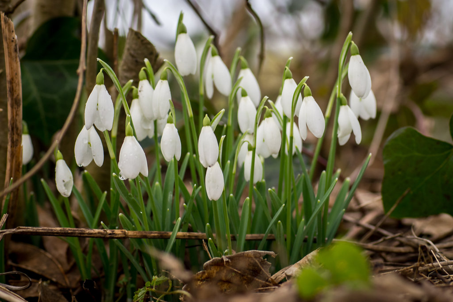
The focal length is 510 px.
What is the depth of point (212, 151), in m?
0.213
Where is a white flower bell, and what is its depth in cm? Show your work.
Location: (99, 107)
Edges: (99, 130), (101, 69)
Size in pixels = sqrt((101 - 99)**2 + (130 - 69)**2) = 61 px
True size ~ 2.8 cm
Distance = focal length * true size / size in pixels = 510 * 2.8 / 61 = 23.4 cm
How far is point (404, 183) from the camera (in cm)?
30.0
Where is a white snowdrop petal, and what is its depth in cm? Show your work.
Location: (185, 55)
Edges: (182, 33), (187, 74)
Size in pixels = sqrt((187 - 182)**2 + (74 - 33)**2) = 41 px
True size ~ 2.1 cm
Distance = focal length * true size / size in pixels = 510 * 2.1 / 41 = 26.1 cm
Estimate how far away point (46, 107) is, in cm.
32.1
